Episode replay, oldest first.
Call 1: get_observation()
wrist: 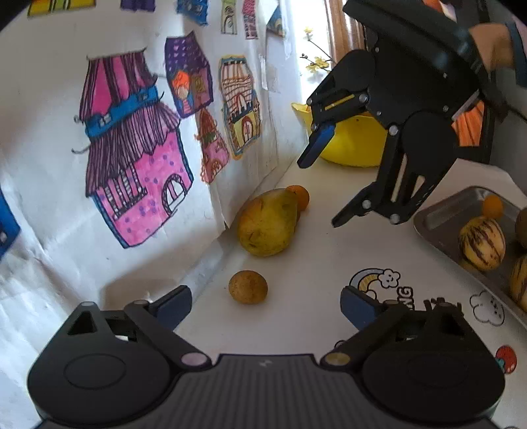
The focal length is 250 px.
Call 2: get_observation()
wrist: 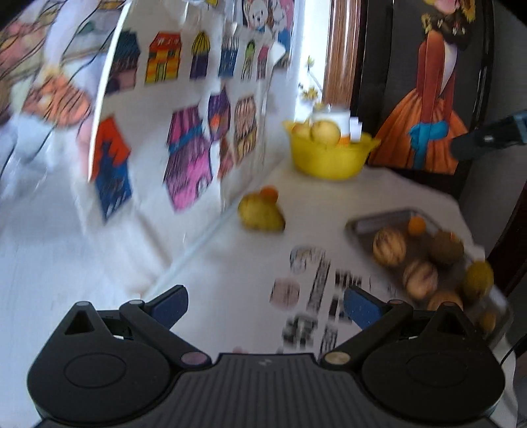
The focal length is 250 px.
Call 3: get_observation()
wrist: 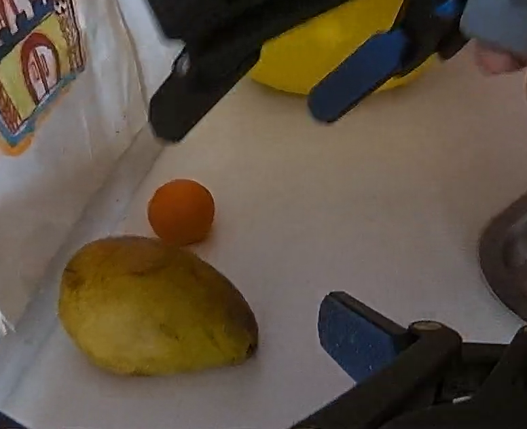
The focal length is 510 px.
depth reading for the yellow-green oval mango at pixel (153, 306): 16.4cm
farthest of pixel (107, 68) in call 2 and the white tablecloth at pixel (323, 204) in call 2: the white tablecloth at pixel (323, 204) in call 2
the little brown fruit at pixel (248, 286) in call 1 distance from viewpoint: 17.6cm
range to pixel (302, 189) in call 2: 47.7cm
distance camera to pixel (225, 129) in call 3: 32.9cm
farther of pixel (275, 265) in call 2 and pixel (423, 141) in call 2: pixel (423, 141) in call 2
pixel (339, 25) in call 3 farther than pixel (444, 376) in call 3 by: 18.9cm
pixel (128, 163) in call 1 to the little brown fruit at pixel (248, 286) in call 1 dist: 11.7cm
